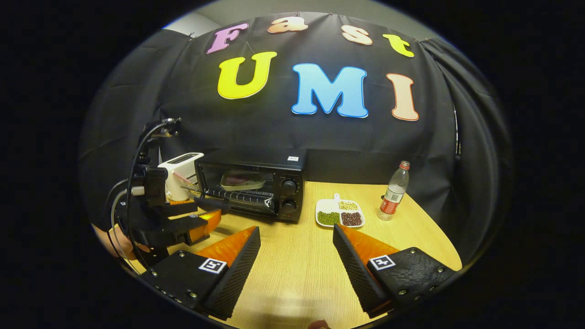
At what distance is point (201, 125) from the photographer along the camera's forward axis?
65.5 cm

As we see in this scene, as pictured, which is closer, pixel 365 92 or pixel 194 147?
pixel 365 92

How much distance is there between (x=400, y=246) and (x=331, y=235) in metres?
0.208

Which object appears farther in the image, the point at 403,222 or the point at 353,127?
the point at 353,127

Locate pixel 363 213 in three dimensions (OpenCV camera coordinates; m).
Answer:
(0.236, 0.175, 0.438)

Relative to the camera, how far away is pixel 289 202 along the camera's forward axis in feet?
1.203

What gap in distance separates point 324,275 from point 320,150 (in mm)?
536

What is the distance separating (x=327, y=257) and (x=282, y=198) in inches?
8.02

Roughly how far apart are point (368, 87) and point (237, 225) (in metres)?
0.793

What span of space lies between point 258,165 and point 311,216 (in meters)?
0.241

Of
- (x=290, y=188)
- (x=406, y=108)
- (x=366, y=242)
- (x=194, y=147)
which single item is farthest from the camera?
(x=194, y=147)

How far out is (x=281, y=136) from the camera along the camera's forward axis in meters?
0.634

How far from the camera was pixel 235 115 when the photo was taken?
628mm

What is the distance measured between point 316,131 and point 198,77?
774mm

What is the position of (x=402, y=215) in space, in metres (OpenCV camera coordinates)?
(0.395, 0.195, 0.396)

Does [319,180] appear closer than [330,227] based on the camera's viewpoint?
No

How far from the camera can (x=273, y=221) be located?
1.319 feet

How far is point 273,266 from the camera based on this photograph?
0.799 ft

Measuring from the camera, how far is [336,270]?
0.227 meters

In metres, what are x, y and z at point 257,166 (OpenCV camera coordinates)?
(-0.092, -0.004, 0.357)

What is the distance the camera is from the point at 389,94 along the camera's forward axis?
0.497m

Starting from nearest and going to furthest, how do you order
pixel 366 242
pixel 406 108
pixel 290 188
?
pixel 366 242 → pixel 290 188 → pixel 406 108

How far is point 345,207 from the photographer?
45.4 cm
